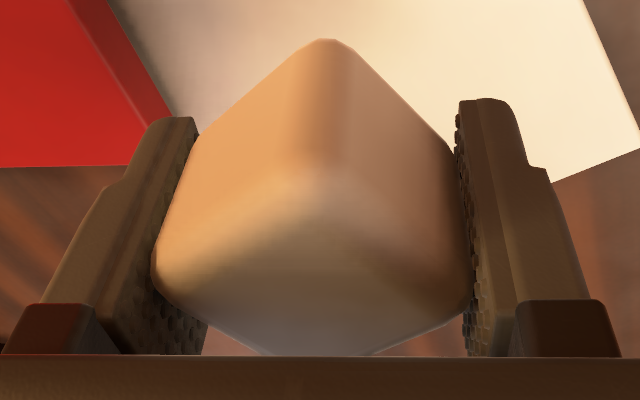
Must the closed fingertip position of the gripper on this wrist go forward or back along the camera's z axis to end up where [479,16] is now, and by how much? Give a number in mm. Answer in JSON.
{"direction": "forward", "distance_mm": 35}

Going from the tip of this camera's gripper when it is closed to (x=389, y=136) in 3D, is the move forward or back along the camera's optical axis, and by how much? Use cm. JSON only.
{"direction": "back", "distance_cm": 3.7}

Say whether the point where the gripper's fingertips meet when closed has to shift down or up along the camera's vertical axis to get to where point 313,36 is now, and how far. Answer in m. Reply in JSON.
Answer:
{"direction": "up", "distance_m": 0.045}

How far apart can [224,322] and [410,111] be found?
52 millimetres

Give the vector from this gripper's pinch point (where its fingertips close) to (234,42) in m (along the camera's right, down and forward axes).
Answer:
(-0.030, -0.044, 0.047)

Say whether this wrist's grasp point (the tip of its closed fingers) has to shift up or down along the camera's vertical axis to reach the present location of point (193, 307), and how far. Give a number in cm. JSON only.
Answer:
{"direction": "down", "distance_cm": 2.4}

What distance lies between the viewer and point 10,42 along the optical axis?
0.543 feet

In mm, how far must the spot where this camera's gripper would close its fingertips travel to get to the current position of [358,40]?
62

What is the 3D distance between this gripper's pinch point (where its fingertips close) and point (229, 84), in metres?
0.075

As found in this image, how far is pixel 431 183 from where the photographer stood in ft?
0.321

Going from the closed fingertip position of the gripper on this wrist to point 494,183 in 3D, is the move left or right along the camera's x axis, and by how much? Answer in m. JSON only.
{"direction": "right", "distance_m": 0.027}

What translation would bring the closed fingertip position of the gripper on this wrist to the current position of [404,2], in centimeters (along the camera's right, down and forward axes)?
(2.2, -5.2, 3.3)

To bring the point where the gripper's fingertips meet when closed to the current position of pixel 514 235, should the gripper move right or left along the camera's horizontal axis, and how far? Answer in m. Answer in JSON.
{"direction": "right", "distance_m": 0.027}

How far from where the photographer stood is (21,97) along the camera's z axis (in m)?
0.184

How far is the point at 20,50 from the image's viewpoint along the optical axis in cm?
16.7

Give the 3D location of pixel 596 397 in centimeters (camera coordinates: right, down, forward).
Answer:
(3.0, 2.1, 6.0)

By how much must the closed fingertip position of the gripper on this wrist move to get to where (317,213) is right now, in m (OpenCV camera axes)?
(-0.003, 0.008, -0.054)

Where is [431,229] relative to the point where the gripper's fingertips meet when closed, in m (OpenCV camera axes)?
(0.015, 0.011, -0.042)

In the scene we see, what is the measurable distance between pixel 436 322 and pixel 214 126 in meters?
0.057

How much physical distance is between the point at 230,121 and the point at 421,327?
51 millimetres
